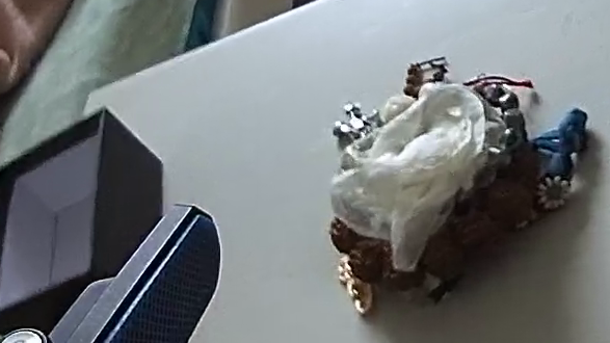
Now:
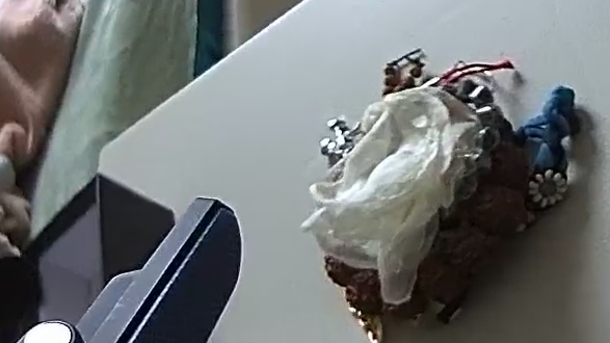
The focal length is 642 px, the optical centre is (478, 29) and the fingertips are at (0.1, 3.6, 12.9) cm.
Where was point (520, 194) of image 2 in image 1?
[529, 193]
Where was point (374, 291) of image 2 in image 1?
[381, 257]
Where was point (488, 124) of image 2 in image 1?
[513, 126]
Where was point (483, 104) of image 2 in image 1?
[510, 108]
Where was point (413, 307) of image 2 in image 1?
[412, 278]
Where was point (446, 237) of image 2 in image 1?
[454, 220]
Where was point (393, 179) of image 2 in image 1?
[429, 152]
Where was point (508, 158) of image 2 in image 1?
[525, 159]
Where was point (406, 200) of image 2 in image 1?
[432, 176]
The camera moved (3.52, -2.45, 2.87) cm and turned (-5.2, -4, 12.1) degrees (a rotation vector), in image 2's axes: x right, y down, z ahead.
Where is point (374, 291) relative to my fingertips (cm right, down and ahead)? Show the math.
Same point in image 1: (381, 257)
Lens distortion: large, but it mostly cancels out here
With the camera's turn undone = (381, 257) rotated by (5.2, 4, -12.1) degrees = (470, 203)
Shift in x = 470 - 374 = 96 px
Pixels from centre = 470 - 478 = -8 px
Depth = (focal length × move right - pixels from centre × move ahead) / shift = (642 × 3.52 - (-8) × 2.87) / 96 = (2259.84 - (-22.96)) / 96 = 2282.8 / 96 = 23.8 cm
Right of the camera ≈ -4.1 cm
Down from the camera ≈ 10.4 cm
From the fingertips = (right, down, depth) - fingertips = (-4.1, 10.4, 23.8) - (0.1, 3.6, 12.9) = (-4.2, 6.8, 10.9) cm
Between the fingers? no
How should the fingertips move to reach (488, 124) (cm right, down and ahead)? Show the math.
Same point in image 1: (513, 126)
Lens distortion: small
With the camera's turn undone = (513, 126) rotated by (5.2, 4, -12.1) degrees = (571, 54)
Shift in x = 571 - 488 = 83 px
Pixels from centre = 571 - 478 = 93 px
Depth = (focal length × move right - pixels from centre × move ahead) / shift = (642 × 3.52 - 93 × 2.87) / 83 = (2259.84 - 266.91) / 83 = 1992.93 / 83 = 24.0 cm
Right of the camera = (x - centre x) × depth / focal length = (488 - 478) × 24.0 / 642 = 0.4 cm
Down from the camera = (y - centre y) × depth / focal length = (124 - 29) × 24.0 / 642 = 3.6 cm
From the fingertips = (right, down, depth) - fingertips = (0.4, 3.6, 24.0) - (0.1, 3.6, 12.9) = (0.3, 0.0, 11.1) cm
Between the fingers? no
